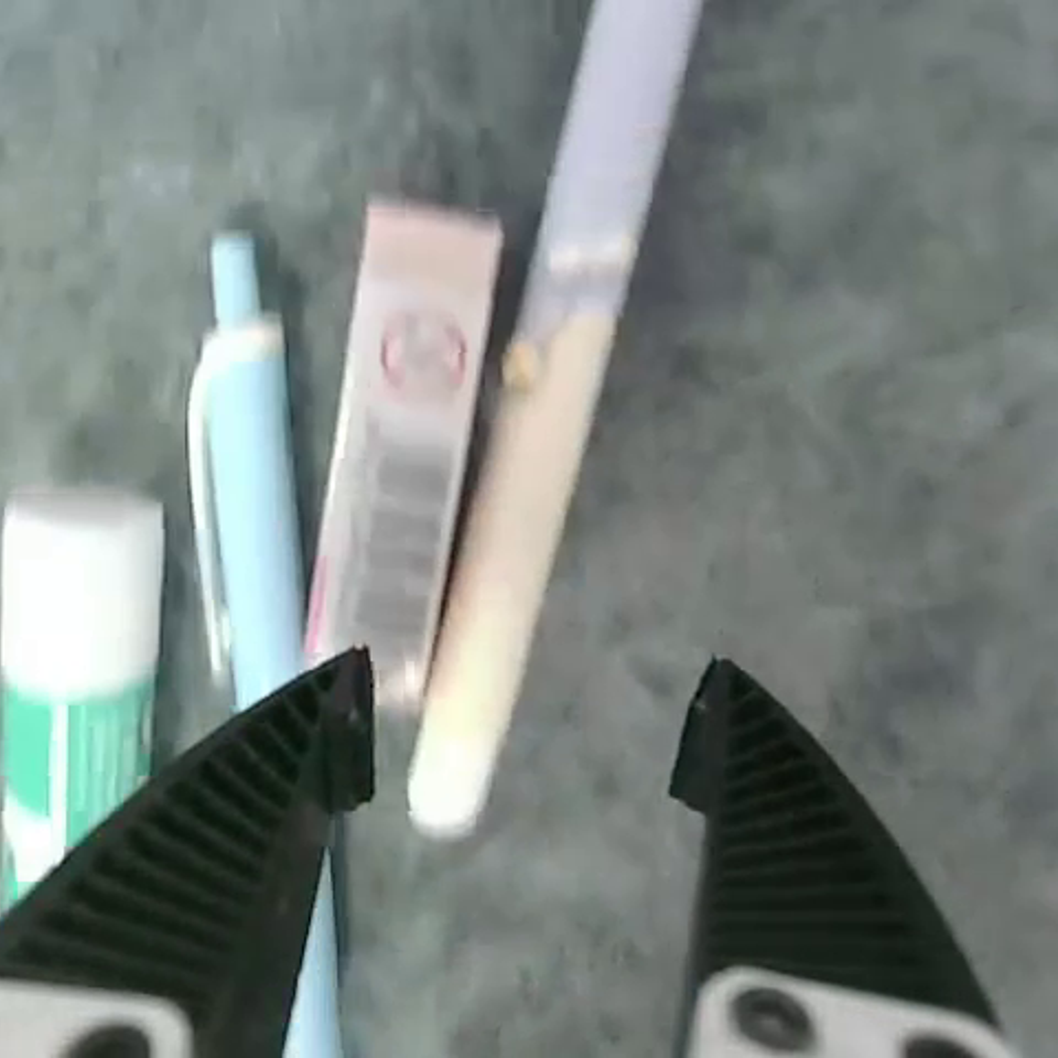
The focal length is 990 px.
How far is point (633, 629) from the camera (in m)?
0.148
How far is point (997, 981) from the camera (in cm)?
15.4
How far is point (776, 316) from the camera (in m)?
0.137
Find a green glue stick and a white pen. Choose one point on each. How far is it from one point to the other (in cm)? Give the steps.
Green glue stick: pixel (80, 549), depth ~ 13.7 cm
White pen: pixel (640, 42), depth ~ 12.6 cm
Gap across the image ~ 9.9 cm
Depth gap = 13.7 - 12.6 = 1.1 cm
Straight-line distance = sqrt(gap across the image**2 + depth gap**2) = sqrt(9.9**2 + 1.1**2) = 10.0 cm
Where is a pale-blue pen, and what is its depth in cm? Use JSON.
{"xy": [236, 413], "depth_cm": 14.0}
